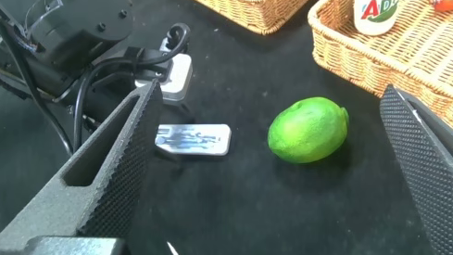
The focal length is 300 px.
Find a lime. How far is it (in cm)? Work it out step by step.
Position in the image: (308, 131)
Edges: (275, 153), (343, 108)
Apparent size = √((343 - 275)² + (153 - 108)²) = 82 px
Physical size ≈ 8.2 cm
Depth = focal length · physical size / apparent size = 300 · 8.2 / 82 = 30.0 cm
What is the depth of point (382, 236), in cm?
27.2
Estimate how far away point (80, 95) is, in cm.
25.4
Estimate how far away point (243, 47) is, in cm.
44.9
